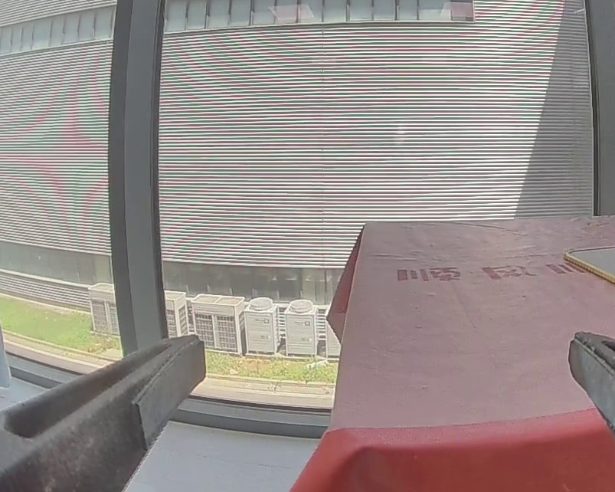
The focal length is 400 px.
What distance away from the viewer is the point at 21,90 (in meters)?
0.770

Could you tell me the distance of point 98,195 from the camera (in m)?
0.723

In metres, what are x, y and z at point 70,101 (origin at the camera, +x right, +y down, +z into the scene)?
(-0.499, -0.269, 0.738)

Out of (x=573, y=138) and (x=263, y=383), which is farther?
(x=263, y=383)

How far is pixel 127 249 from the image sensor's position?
0.590m

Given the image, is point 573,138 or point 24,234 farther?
point 24,234

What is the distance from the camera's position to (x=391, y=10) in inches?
20.15

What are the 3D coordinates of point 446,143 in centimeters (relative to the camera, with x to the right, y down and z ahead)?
(20.2, -14.5, 54.6)

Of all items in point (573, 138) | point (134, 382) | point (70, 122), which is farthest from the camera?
point (70, 122)

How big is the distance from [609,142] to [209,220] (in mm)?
611

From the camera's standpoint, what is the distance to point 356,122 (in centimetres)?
56.3

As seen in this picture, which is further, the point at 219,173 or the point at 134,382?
the point at 219,173

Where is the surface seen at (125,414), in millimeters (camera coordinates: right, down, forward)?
(-37, 35, 79)

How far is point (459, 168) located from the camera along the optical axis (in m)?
0.551

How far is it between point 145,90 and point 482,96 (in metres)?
0.513

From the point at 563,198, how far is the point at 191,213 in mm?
583

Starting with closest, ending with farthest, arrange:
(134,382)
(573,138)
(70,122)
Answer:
1. (134,382)
2. (573,138)
3. (70,122)

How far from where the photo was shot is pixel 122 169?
1.842ft

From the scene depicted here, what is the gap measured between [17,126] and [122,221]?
0.482 m

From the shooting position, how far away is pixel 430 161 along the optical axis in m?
0.557

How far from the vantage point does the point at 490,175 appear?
1.787ft

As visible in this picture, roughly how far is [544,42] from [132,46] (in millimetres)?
622

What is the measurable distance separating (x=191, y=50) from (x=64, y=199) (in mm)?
396
